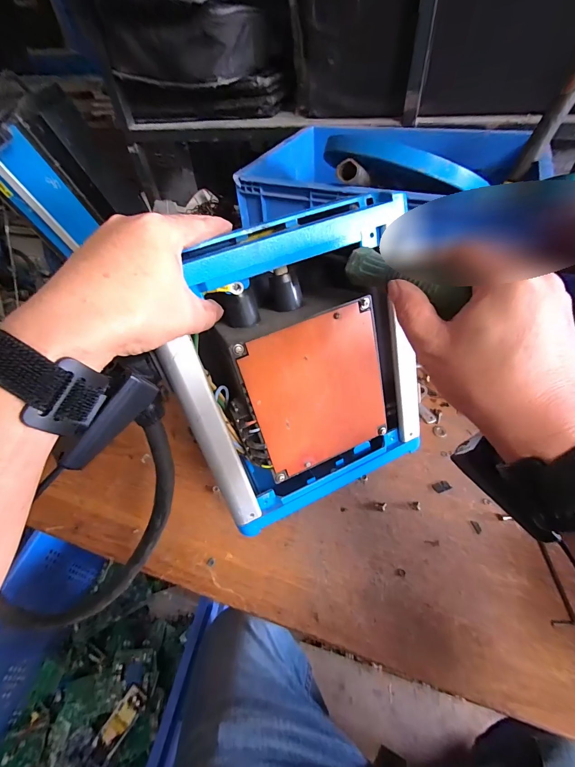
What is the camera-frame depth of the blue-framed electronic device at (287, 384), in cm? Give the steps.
Edge pixels: (289, 214), (287, 516)
True span across the view ≈ 29.2 cm
Span in the image = √((289 − 287)² + (516 − 214)²) = 302 px
Focal length ≈ 340 px
Distance = focal length × true span ÷ span in the image = 340 × 29.2 ÷ 302 = 32.9 cm
